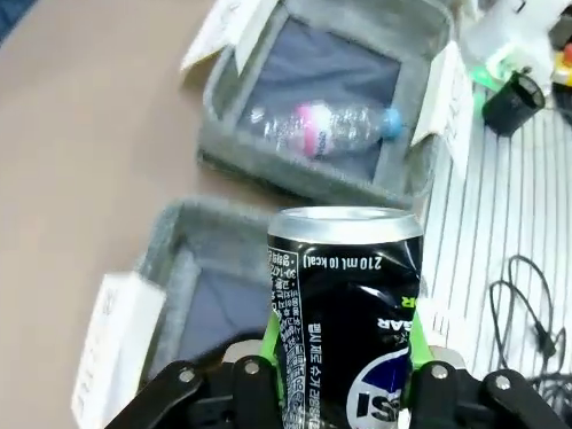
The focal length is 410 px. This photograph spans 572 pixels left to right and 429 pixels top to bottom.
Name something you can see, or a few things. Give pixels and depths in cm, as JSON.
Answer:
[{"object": "black can", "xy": [344, 324], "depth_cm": 11.8}]

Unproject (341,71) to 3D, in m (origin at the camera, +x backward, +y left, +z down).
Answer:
(-0.512, -0.069, -0.186)

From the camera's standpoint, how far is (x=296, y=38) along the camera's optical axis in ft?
1.709

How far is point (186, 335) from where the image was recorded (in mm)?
365

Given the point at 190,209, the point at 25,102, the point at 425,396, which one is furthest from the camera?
the point at 25,102

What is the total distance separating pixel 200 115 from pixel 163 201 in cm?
11.5

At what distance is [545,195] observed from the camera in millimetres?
508

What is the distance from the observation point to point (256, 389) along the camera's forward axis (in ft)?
0.343

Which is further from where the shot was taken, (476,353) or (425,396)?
(476,353)

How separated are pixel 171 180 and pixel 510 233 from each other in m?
0.415

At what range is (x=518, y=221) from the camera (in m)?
0.483

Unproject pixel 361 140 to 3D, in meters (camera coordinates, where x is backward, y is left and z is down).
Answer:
(-0.468, -0.087, -0.086)

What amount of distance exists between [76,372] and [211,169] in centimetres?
25.2

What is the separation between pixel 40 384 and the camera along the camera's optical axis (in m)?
0.332

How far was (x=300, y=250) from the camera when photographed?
0.389 feet

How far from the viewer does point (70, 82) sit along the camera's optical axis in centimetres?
45.8

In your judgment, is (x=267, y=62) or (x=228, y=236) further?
(x=267, y=62)

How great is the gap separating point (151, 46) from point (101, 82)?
0.083m
